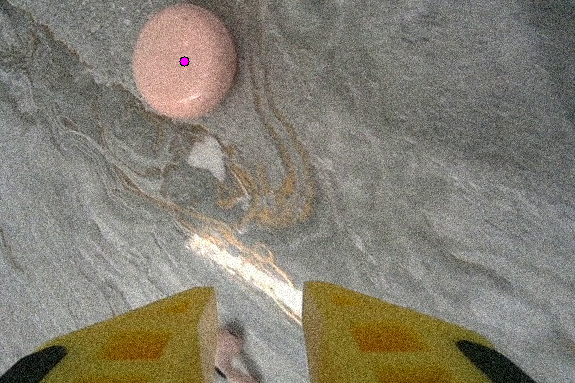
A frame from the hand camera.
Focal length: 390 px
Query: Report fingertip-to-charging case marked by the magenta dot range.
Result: 10.5 centimeters
